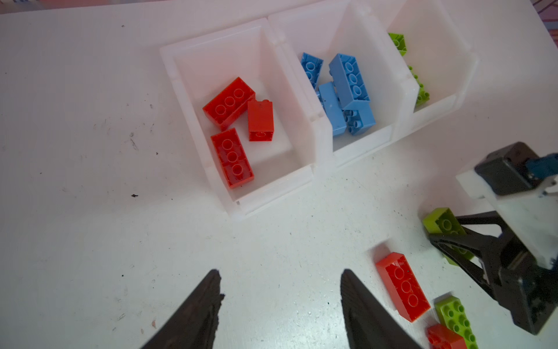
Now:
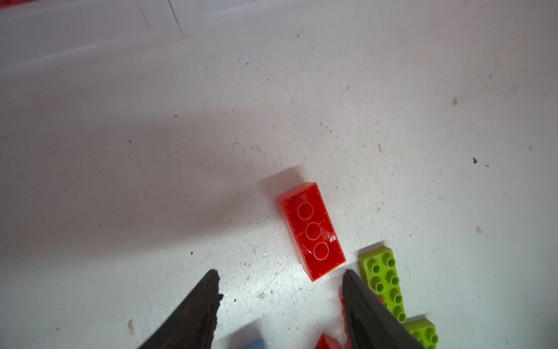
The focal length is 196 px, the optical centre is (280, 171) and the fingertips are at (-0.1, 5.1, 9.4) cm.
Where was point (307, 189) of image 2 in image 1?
[398, 258]
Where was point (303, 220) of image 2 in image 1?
[398, 279]
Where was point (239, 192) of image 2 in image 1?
[351, 261]
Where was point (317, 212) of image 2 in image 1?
[406, 273]
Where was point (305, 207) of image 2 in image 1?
[399, 271]
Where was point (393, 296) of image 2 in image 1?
[467, 335]
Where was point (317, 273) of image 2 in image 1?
[413, 316]
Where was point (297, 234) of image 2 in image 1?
[396, 289]
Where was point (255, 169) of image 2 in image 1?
[359, 245]
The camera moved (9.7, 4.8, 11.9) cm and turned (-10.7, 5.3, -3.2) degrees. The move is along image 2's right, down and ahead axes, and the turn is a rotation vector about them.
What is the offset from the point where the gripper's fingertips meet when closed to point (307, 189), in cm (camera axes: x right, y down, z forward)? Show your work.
Same point in image 1: (398, 258)
Lens distortion: small
Corrected for the turn = (398, 258) rotated by (10.7, -5.3, 3.2) degrees = (365, 219)
Shift in x = 365 - 307 = 58 px
Pixels from centre = 365 - 280 = 85 px
Depth = (focal length · move right - pixels from centre · move ahead) / shift = (196 · 9.7 - 85 · 11.9) / 58 = (1901.2 - 1011.5) / 58 = 889.7 / 58 = 15.3 cm
Right of the camera = (x - centre x) · depth / focal length = (307 - 280) · 15.3 / 196 = 2.1 cm
Down from the camera = (y - centre y) · depth / focal length = (189 - 171) · 15.3 / 196 = 1.4 cm
Offset = (right, down, depth) - fingertips = (2.1, 1.4, 15.3) - (-0.1, 5.1, 9.4) = (2.2, -3.7, 5.9) cm
Would the fingertips close on that exact spot? no
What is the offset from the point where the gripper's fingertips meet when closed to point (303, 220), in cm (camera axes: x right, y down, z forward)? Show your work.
Same point in image 1: (398, 279)
Lens distortion: small
Corrected for the turn = (398, 279) rotated by (10.7, -5.3, 3.2) degrees = (362, 237)
Shift in x = 362 - 303 = 59 px
Pixels from centre = 362 - 280 = 82 px
Depth = (focal length · move right - pixels from centre · move ahead) / shift = (196 · 9.7 - 82 · 11.9) / 59 = (1901.2 - 975.8) / 59 = 925.4 / 59 = 15.7 cm
Right of the camera ≈ 1.8 cm
Down from the camera ≈ 3.7 cm
Offset = (right, down, depth) - fingertips = (1.8, 3.7, 15.7) - (-0.1, 5.1, 9.4) = (1.9, -1.4, 6.3) cm
Would the fingertips close on that exact spot? no
